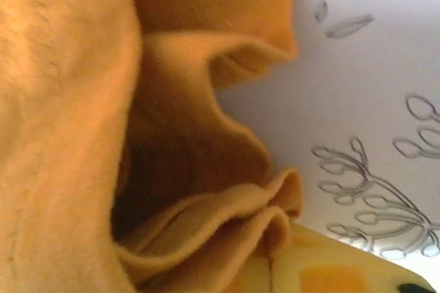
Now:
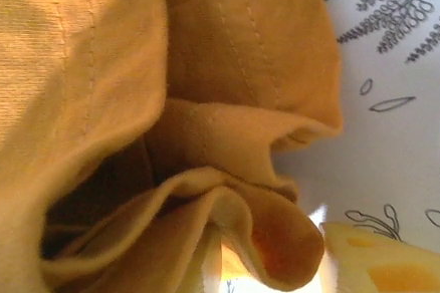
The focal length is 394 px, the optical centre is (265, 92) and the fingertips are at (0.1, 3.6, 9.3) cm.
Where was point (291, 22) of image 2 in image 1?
out of view
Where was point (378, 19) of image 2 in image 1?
out of view
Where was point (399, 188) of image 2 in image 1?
[364, 118]
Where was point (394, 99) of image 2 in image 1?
[351, 22]
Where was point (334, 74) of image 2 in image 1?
[285, 0]
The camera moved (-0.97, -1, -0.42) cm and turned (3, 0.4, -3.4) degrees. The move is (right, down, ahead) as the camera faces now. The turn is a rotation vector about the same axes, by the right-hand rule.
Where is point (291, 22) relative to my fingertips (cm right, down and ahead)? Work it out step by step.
Match in image 1: out of view, so can't triangulate
Depth ≈ 8.1 cm
Right of the camera = (x - centre x) × depth / focal length = (291 - 265) × 8.1 / 394 = 0.5 cm
Down from the camera = (y - centre y) × depth / focal length = (22 - 92) × 8.1 / 394 = -1.4 cm
From the fingertips = (right, down, depth) - fingertips = (0.5, -1.4, 8.1) - (0.1, 3.6, 9.3) = (0.4, -5.0, -1.2) cm
Between the fingers? no
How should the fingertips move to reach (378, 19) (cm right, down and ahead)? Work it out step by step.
Match in image 1: out of view, so can't triangulate
Depth ≈ 7.7 cm
Right of the camera = (x - centre x) × depth / focal length = (378 - 265) × 7.7 / 394 = 2.2 cm
Down from the camera = (y - centre y) × depth / focal length = (19 - 92) × 7.7 / 394 = -1.4 cm
From the fingertips = (right, down, depth) - fingertips = (2.2, -1.4, 7.7) - (0.1, 3.6, 9.3) = (2.1, -5.0, -1.6) cm
Between the fingers? no
